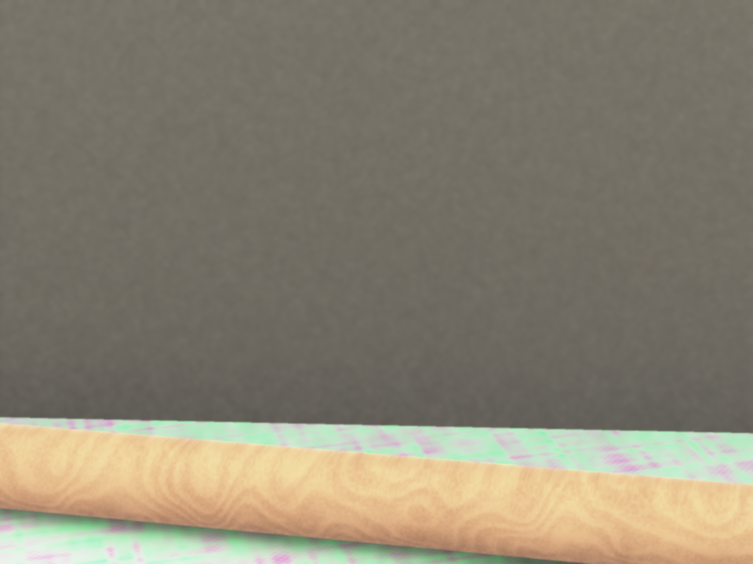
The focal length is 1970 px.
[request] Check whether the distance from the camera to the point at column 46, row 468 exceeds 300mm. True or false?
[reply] True
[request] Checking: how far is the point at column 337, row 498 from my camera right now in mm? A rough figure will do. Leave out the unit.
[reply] 535
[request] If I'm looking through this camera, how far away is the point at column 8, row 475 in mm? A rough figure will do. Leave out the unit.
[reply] 562
